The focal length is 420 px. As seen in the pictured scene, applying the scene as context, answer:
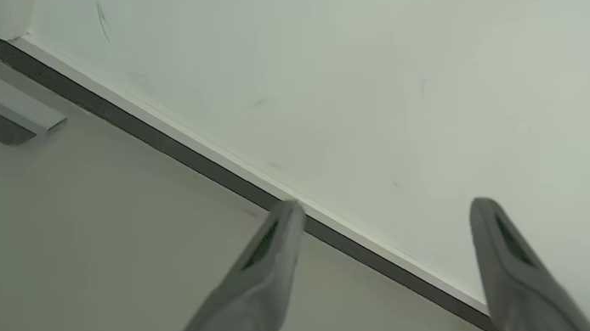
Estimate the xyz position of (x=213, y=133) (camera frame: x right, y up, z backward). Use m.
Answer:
(-0.140, 0.056, -0.782)

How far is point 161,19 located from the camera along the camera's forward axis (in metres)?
0.70

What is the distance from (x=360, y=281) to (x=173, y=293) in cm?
35.4

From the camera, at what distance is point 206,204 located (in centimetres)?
78.1

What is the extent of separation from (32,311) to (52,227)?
12.7 cm

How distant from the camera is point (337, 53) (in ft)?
2.12

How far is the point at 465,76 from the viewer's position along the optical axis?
607 mm

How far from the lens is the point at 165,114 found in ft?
2.58

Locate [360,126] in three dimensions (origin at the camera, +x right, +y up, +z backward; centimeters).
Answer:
(11.2, 6.6, -70.0)

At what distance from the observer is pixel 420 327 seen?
2.602 feet

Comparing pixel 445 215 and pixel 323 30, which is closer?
pixel 323 30

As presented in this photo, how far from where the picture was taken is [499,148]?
650mm

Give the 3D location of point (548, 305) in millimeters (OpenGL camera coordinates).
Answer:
(45, -25, -66)

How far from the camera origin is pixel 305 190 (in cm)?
79.6

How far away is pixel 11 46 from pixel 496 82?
2.592 ft

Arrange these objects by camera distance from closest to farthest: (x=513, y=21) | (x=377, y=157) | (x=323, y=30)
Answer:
(x=513, y=21)
(x=323, y=30)
(x=377, y=157)

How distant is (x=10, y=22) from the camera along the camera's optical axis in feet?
2.37

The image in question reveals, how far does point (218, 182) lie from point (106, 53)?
0.28 meters

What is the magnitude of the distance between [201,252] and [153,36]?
1.165 feet

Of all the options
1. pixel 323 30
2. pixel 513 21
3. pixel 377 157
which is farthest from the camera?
pixel 377 157

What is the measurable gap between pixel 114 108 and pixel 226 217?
27.3 cm

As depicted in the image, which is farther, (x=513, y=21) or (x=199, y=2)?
(x=199, y=2)

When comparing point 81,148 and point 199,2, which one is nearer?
point 199,2
